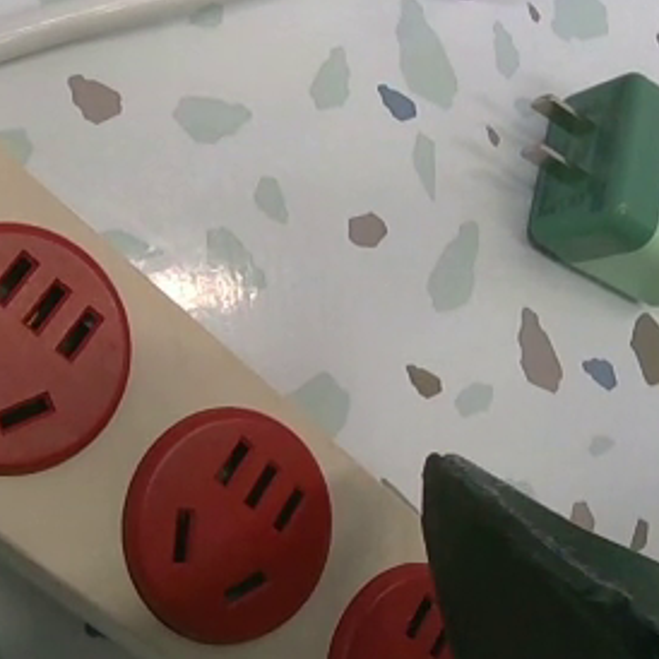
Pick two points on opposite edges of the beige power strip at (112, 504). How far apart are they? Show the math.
Actual span ≈ 4.5 cm
Edge pixels: (46, 588), (232, 354)
Span in the image = sqrt((232 - 46)^2 + (588 - 354)^2) = 299 px
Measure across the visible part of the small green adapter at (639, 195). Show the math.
Actual span ≈ 5.3 cm
Edge pixels: (635, 298), (645, 77)
Span in the image = sqrt((645 - 635)^2 + (298 - 77)^2) = 221 px
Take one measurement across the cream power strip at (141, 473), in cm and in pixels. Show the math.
Actual span ≈ 4.5 cm
Edge pixels: (44, 586), (239, 360)
Span in the image = sqrt((239 - 44)^2 + (586 - 360)^2) = 298 px
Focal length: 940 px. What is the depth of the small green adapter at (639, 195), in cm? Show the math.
Depth = focal length * actual span / span in the image = 940 * 5.3 / 221 = 22.5 cm
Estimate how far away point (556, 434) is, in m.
0.222
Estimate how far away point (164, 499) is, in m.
0.137
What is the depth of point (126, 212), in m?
0.179
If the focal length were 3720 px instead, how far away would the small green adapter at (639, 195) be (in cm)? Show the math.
Depth = focal length * actual span / span in the image = 3720 * 5.3 / 221 = 89.2 cm
